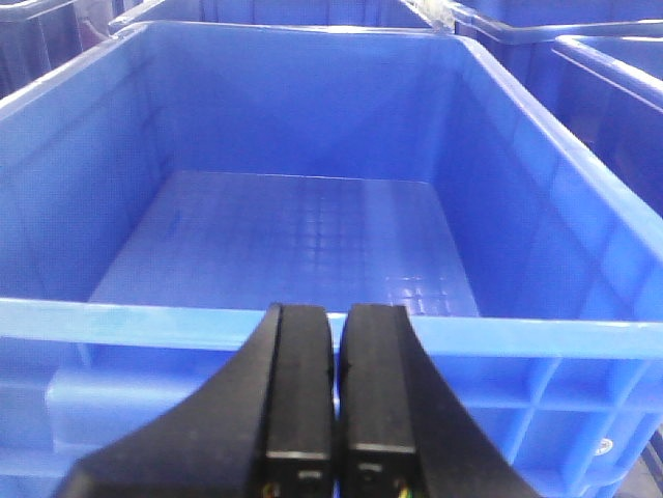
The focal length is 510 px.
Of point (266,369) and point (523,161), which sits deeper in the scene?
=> point (523,161)
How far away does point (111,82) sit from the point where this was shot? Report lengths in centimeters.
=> 40.7 cm
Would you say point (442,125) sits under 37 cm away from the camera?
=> no
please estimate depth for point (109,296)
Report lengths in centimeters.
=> 38.6 cm
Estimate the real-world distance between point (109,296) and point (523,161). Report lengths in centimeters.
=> 30.7 cm
